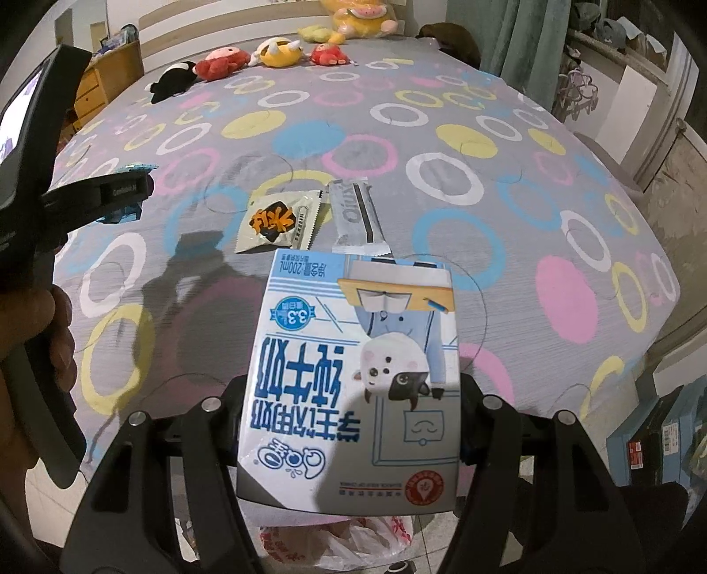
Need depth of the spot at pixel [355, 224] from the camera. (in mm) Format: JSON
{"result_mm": 236}
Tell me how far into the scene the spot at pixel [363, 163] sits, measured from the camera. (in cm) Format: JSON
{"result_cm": 31.2}
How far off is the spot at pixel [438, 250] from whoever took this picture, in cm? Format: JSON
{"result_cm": 24.1}
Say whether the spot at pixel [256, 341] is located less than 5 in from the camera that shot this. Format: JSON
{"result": true}
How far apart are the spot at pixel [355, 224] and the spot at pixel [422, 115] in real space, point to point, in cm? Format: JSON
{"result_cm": 32.9}
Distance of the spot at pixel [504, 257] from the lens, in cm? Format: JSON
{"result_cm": 24.1}
